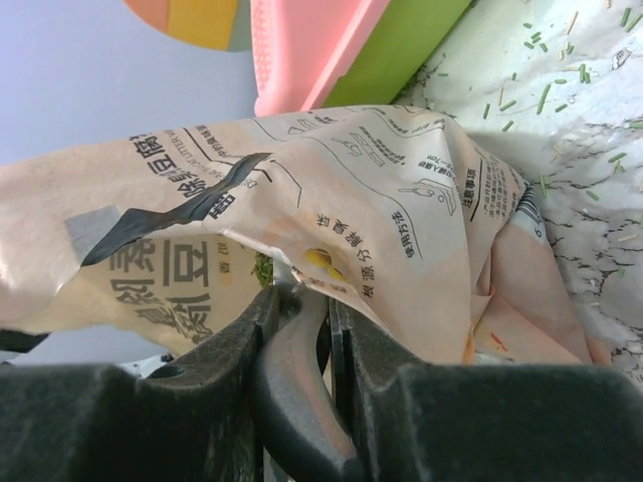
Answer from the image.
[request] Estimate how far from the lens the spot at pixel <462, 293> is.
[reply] 156 mm from the camera.
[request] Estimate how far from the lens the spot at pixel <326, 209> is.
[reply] 141 mm from the camera.
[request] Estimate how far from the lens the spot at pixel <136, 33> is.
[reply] 666 mm from the camera.
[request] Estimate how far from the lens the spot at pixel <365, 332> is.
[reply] 96 mm from the camera.
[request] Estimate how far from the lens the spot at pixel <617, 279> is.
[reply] 178 mm from the camera.
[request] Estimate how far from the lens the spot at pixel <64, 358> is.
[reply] 801 mm from the camera.
